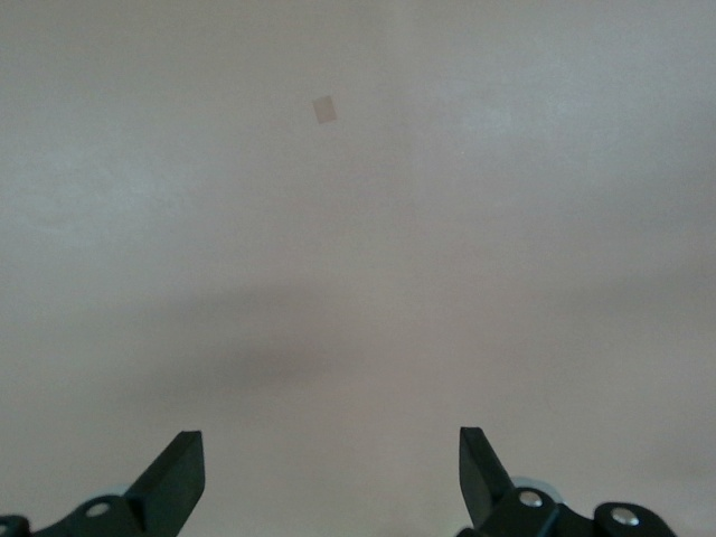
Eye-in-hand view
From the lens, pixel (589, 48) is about 50.6cm away.
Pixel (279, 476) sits 62.4cm from the camera.
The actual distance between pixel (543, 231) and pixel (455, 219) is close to 11.2cm.
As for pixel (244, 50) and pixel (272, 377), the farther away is pixel (272, 377).
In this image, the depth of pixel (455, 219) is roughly 54.8cm.
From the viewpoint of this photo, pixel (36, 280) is 58.0cm away.
